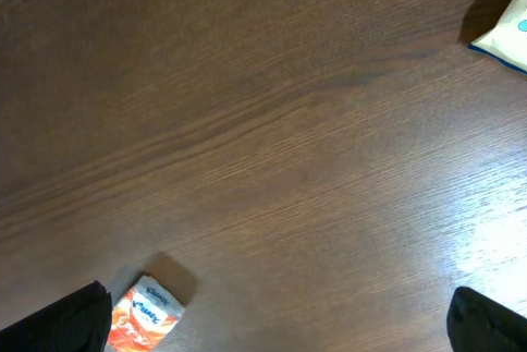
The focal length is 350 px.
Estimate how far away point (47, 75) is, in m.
0.300
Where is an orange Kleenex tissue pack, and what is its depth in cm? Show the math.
Position in the image: (148, 312)
Edges: (119, 301), (162, 339)
Span in the image = √((162 − 119)² + (339 − 301)²) = 57 px
Real span ≈ 5.6 cm
Depth = focal length × real span ÷ span in the image = 350 × 5.6 ÷ 57 = 34.4 cm
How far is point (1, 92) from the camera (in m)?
0.307
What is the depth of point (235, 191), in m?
0.315
